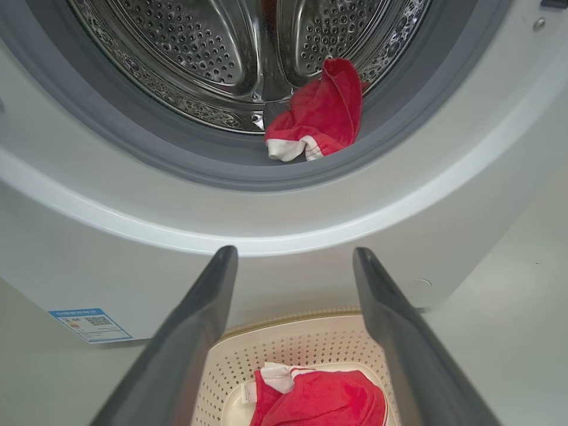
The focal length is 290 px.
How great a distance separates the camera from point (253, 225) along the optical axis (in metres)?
0.315

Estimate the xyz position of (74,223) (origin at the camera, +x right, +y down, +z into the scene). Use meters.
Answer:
(-0.182, 0.010, 0.258)

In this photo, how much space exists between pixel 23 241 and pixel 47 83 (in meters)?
0.151

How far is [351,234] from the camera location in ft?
1.027

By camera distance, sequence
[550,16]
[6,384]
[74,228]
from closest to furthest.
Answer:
[550,16] → [74,228] → [6,384]

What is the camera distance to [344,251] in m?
0.322

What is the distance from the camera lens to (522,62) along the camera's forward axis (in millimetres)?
208

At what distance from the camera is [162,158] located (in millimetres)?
249

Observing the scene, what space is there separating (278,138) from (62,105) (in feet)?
0.528

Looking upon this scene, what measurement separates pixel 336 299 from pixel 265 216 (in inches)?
6.39

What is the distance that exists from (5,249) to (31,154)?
0.105m

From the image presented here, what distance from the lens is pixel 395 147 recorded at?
0.264 metres

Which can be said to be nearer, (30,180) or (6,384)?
(30,180)

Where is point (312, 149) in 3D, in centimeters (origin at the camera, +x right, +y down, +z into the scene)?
(2.7, -5.9, 27.2)

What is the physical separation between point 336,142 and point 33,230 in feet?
0.909

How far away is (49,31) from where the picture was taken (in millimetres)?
192

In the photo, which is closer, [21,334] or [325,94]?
[325,94]

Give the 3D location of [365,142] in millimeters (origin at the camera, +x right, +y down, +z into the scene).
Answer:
(75, -64, 263)

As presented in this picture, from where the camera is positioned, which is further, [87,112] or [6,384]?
[6,384]

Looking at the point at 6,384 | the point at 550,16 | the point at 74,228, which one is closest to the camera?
the point at 550,16

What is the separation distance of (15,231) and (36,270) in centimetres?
5.6

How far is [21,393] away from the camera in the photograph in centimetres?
35.4

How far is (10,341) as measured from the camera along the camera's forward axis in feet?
1.282
